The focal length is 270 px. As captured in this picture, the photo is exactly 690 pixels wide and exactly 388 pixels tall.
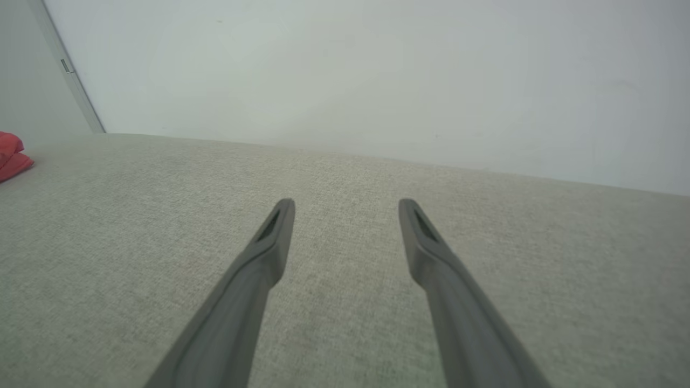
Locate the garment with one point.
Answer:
[11, 156]

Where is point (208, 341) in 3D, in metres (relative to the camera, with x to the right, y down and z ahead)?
(-0.030, 0.033, 0.057)

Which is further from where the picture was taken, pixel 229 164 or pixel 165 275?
pixel 229 164

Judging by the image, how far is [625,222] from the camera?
0.188 m

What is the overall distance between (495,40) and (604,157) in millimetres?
246

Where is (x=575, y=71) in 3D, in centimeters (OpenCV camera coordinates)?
(32.0, -16.5, 34.6)

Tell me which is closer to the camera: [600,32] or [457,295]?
[457,295]

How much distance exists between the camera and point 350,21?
1.353 feet

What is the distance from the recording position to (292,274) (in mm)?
150

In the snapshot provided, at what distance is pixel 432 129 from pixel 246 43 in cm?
38.2

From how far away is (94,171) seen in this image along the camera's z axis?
0.934ft

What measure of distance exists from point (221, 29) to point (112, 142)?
28.4 centimetres

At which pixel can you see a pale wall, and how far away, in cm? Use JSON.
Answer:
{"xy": [378, 64], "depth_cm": 43.1}

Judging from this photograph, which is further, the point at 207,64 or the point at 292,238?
the point at 207,64

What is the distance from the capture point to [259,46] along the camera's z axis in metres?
0.484

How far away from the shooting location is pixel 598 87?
345 millimetres

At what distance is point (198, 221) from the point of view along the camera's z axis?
195mm

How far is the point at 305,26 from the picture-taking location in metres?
0.439

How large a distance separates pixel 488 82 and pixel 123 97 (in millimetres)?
870
